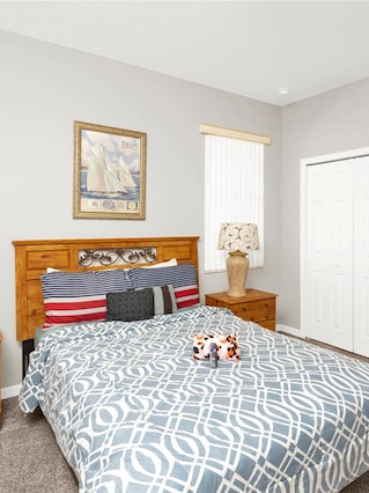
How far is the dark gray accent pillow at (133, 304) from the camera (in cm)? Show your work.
Edges: (106, 307), (154, 303)
True size ~ 35.1 cm
Size in pixels = sqrt((154 - 106)**2 + (307 - 303)**2) = 48 px
Focal length ~ 380 px
Distance from the camera = focal length * true size / size in pixels = 380 * 35.1 / 48 = 277.9 cm
